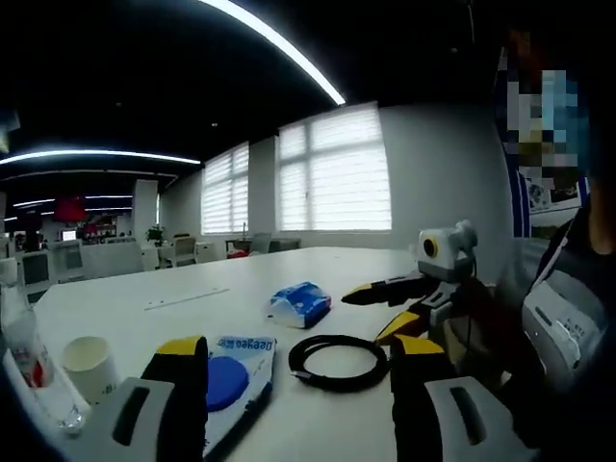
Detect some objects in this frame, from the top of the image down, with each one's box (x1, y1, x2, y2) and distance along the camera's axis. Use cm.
1. white window blind: [277, 105, 391, 231], 257.2 cm
2. white window blind: [201, 142, 249, 234], 395.0 cm
3. green potted plant: [146, 224, 165, 246], 293.6 cm
4. white office chair: [250, 233, 271, 255], 263.2 cm
5. white office chair: [169, 237, 196, 268], 290.9 cm
6. blue white wipes pack: [266, 282, 331, 328], 41.2 cm
7. black cable coil: [289, 335, 389, 393], 27.7 cm
8. blue white wipes pack: [203, 336, 276, 457], 21.3 cm

